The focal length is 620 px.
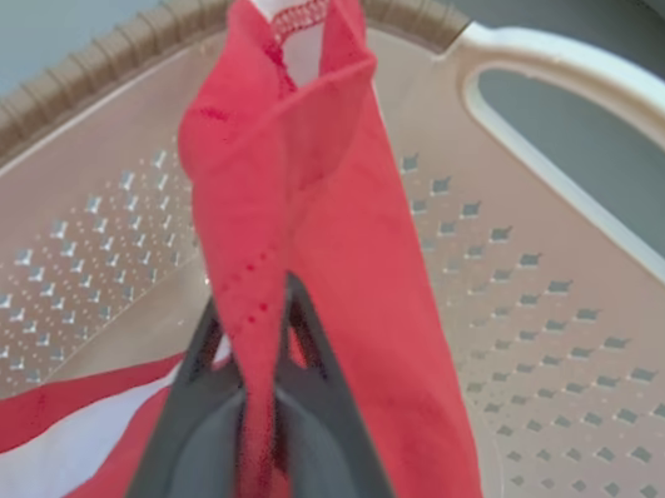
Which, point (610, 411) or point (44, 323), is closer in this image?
point (44, 323)

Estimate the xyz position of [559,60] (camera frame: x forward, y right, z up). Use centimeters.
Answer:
(15.8, 5.4, 4.6)

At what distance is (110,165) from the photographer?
151mm

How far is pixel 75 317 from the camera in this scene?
0.201m

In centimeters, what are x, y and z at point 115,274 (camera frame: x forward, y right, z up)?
(20.3, -7.5, -0.9)

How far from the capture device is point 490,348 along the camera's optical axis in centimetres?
24.7

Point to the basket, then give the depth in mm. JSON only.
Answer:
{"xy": [626, 479], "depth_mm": 220}

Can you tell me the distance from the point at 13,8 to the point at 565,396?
0.307 meters

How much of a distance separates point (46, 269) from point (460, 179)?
128mm

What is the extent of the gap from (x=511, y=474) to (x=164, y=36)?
22.2cm

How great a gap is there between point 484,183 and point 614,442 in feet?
0.343

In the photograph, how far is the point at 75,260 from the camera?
17.4 centimetres

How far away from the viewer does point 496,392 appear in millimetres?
260

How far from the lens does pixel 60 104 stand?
11.9 centimetres

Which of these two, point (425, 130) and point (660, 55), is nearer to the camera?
point (425, 130)

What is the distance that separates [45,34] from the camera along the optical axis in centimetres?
29.1

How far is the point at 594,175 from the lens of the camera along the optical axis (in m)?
0.376

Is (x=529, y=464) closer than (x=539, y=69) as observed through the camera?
No
